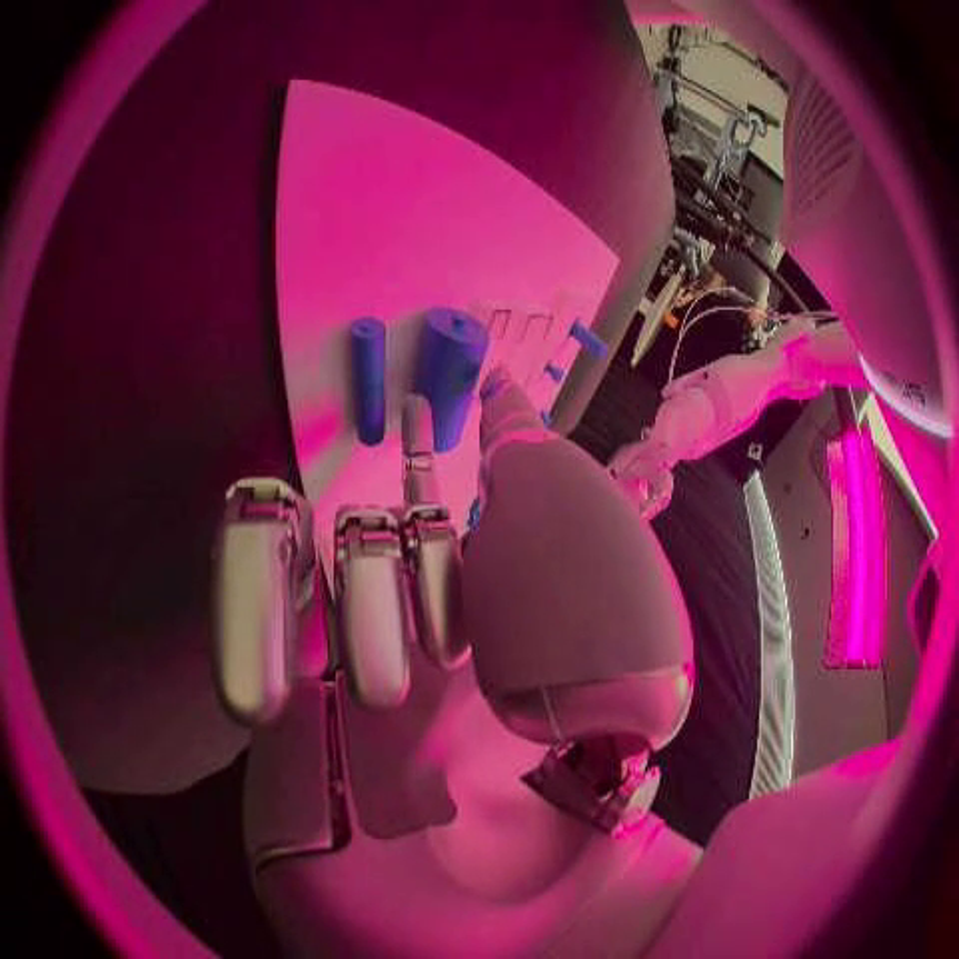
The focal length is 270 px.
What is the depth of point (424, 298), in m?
0.122
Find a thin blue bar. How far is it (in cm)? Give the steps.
Location: (368, 376)
Endpoints: (367, 318), (367, 446)
Size in pixels = 446 - 318 = 128 px
Actual size: about 5.1 cm
Distance = focal length * actual size / size in pixels = 270 * 5.1 / 128 = 10.8 cm
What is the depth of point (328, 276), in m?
0.081
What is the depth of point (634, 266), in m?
0.361
